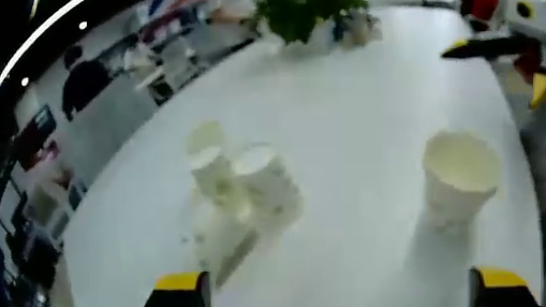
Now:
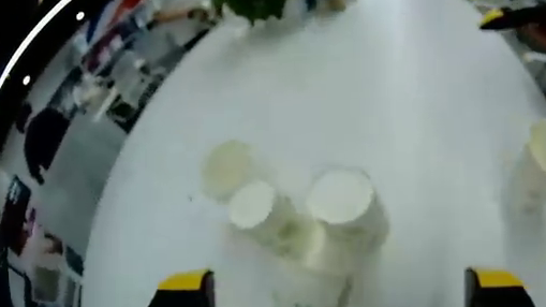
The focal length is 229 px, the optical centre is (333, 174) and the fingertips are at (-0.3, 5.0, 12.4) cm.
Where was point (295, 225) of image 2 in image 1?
[229, 185]
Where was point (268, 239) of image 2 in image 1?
[208, 189]
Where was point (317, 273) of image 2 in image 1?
[233, 222]
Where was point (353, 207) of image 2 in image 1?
[255, 168]
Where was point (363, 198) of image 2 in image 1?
[263, 162]
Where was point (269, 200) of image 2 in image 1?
[214, 155]
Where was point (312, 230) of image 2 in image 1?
[243, 195]
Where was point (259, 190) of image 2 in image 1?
[212, 149]
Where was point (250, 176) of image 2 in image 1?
[213, 141]
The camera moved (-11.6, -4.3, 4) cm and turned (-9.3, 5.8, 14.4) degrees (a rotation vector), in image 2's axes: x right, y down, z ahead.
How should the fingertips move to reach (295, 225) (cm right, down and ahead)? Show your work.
Same point in image 1: (229, 185)
Lens distortion: too large to triangulate
Depth by eye ≈ 21.6 cm
Right of the camera = (x - centre x) · depth / focal length = (295 - 333) · 21.6 / 229 = -3.6 cm
Down from the camera = (y - centre y) · depth / focal length = (225 - 174) · 21.6 / 229 = 4.8 cm
Offset = (right, down, depth) - fingertips = (-3.6, 4.8, 21.6) - (-0.3, 5.0, 12.4) = (-3.3, -0.2, 9.2) cm
Is that point where the fingertips would close? no
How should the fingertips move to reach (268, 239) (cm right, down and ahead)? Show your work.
Same point in image 1: (208, 189)
Lens distortion: too large to triangulate
Depth by eye ≈ 20.1 cm
Right of the camera ≈ -6.0 cm
Down from the camera ≈ 6.0 cm
Offset = (right, down, depth) - fingertips = (-6.0, 6.0, 20.1) - (-0.3, 5.0, 12.4) = (-5.7, 1.0, 7.7) cm
Is that point where the fingertips would close? no
